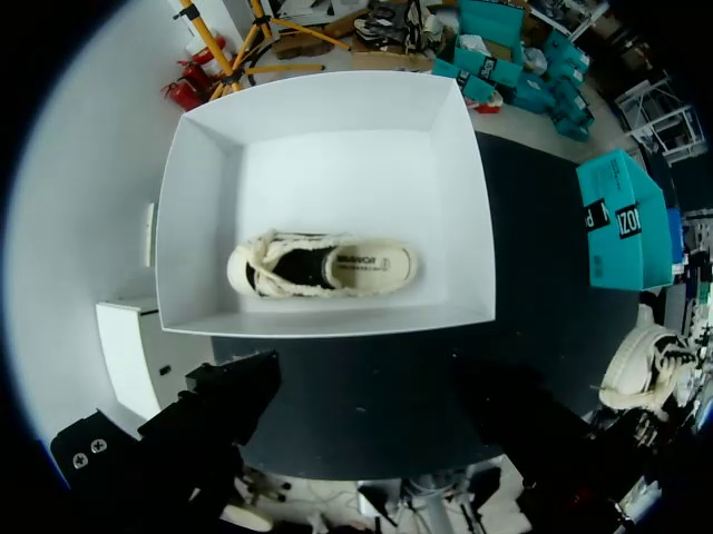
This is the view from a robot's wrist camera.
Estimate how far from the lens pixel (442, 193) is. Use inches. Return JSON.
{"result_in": 12.8}
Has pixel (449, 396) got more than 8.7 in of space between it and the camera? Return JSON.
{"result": true}
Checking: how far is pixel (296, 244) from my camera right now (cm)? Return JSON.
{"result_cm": 26.0}
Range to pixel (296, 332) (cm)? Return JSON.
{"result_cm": 21.3}
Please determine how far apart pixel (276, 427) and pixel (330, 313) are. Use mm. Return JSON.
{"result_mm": 258}
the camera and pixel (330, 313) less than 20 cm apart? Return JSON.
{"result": false}
